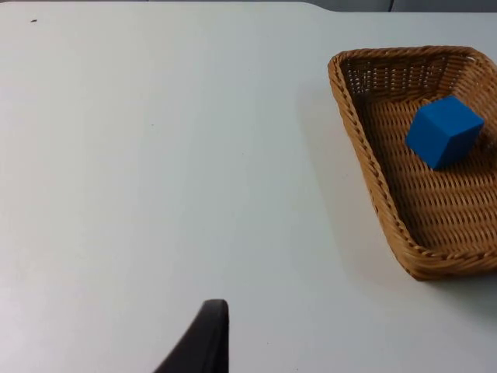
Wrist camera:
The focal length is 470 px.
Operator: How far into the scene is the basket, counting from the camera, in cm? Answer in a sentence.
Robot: The basket has a depth from the camera of 44.7 centimeters.
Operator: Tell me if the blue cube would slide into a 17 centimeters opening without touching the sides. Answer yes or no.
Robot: yes
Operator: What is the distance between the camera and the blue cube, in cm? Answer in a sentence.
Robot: From the viewpoint of this photo, the blue cube is 48.8 centimeters away.
